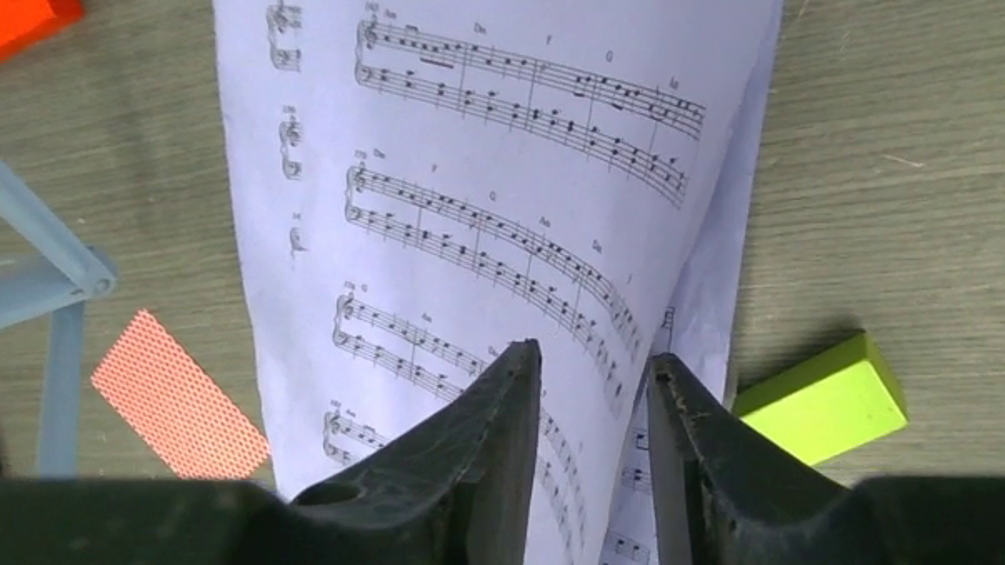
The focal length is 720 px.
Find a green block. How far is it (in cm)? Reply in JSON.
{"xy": [827, 405], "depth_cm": 22.2}
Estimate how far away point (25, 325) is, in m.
0.35
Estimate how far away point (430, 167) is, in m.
0.25
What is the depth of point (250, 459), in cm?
33.3
